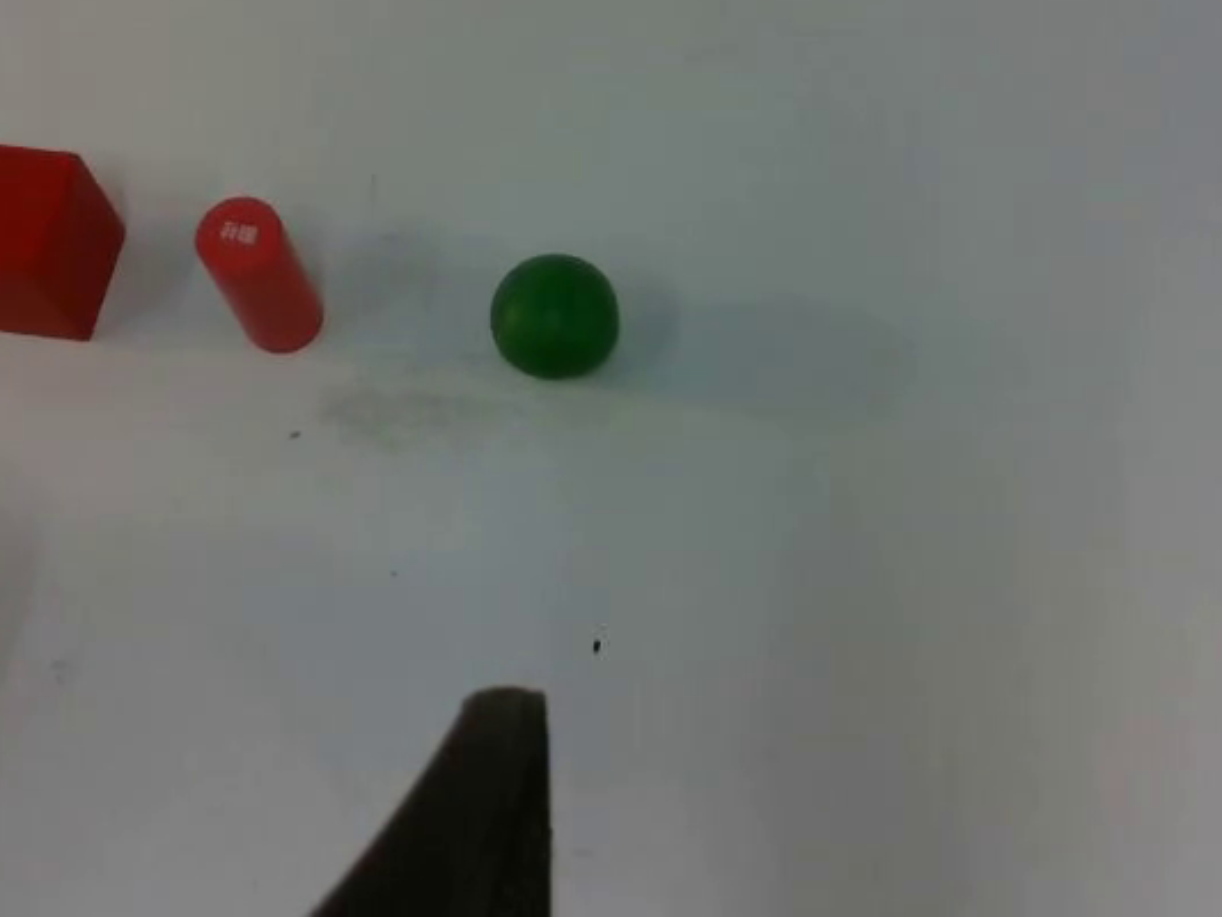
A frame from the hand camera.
If the robot was trying to centre the red block @ (x=17, y=234), did its aim overshoot to the left?
a. yes
b. no
b
Suppose a toss meant for the green ball hit the red cylinder @ (x=246, y=251) instead. Did it go wide to the right or left of the target, as seen by the camera?
a. left
b. right
a
Going by the picture, should the red cylinder @ (x=246, y=251) be shifted right or left to make it more off-centre?
a. left
b. right
a
If you push the red block @ (x=17, y=234) toward the centre of the photo, on which side of it are you, left or right?
a. right
b. left
b
